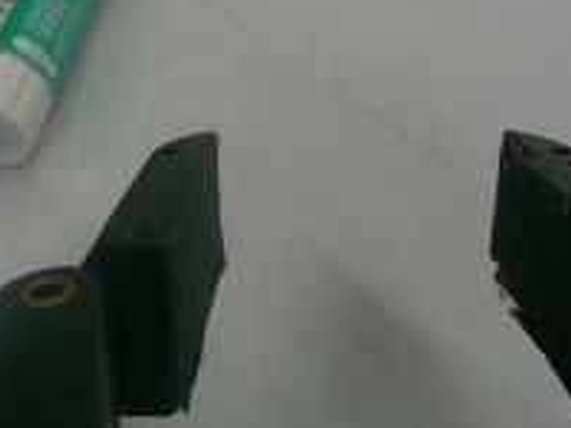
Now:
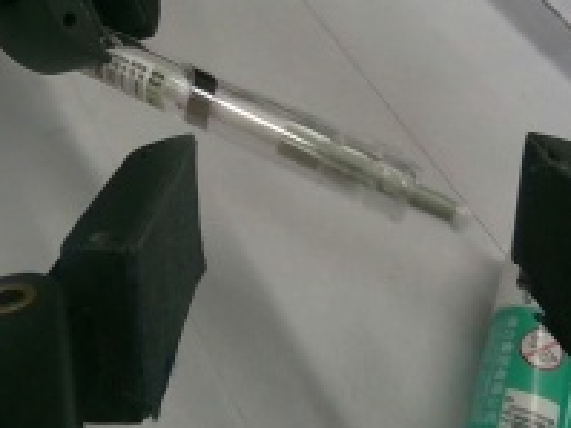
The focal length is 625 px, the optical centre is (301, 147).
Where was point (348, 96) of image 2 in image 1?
out of view
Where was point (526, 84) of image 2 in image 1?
out of view
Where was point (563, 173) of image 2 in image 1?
on the gripper
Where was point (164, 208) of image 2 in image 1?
on the gripper
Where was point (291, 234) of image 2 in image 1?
out of view
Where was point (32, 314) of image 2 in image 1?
on the gripper
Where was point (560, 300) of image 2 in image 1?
on the gripper
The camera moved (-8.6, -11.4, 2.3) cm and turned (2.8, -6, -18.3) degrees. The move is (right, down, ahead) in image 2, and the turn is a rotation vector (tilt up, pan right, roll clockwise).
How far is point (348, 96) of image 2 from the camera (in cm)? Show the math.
Same point in image 1: out of view, so can't triangulate
Estimated depth ≈ 21.5 cm
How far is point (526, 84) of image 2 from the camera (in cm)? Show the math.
Same point in image 1: out of view, so can't triangulate
Estimated depth ≈ 23.5 cm
